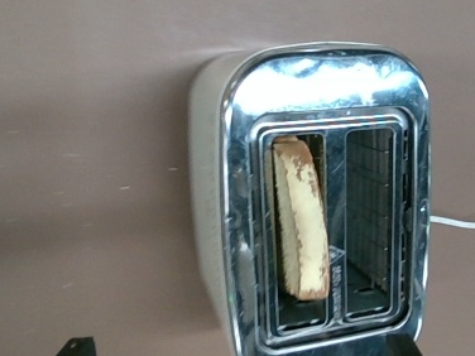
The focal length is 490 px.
length estimate for the bread (centimetres): 10.4
the bread z distance from camera (centimetres): 30.0
